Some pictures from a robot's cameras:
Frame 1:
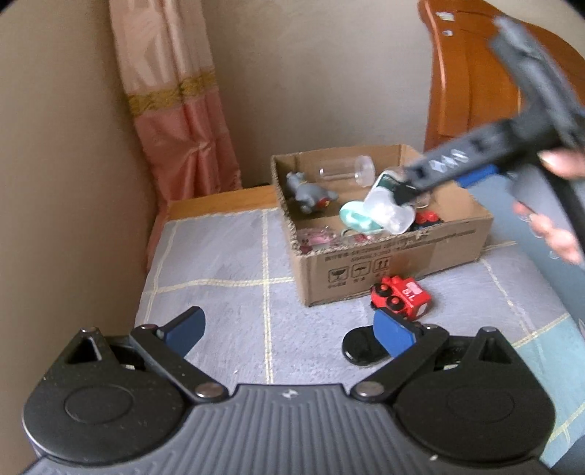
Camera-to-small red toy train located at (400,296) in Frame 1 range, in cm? The camera is 25.6 cm from the small red toy train located at (400,296) in Frame 1.
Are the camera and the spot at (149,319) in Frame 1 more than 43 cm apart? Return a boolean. false
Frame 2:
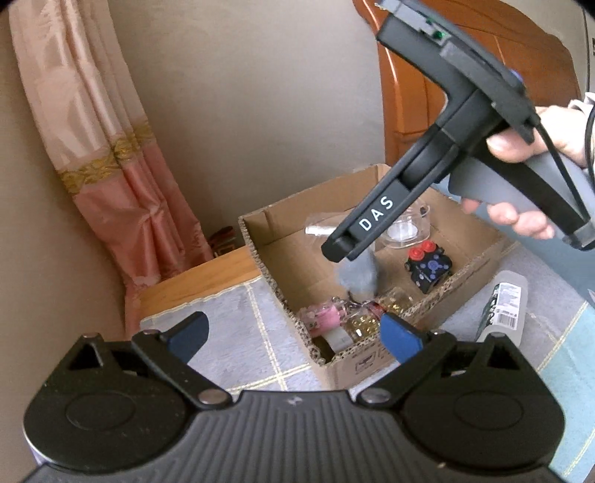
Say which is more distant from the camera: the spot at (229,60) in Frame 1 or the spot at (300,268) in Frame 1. the spot at (229,60) in Frame 1
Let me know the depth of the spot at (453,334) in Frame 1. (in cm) I'd say 24.3 cm.
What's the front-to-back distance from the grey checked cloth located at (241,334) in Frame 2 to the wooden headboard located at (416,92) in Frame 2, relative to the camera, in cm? 37.1 cm behind.
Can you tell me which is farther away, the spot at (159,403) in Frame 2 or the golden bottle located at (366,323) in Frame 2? The golden bottle located at (366,323) in Frame 2, I'd say.
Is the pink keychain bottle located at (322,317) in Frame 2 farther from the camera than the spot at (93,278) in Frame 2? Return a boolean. false
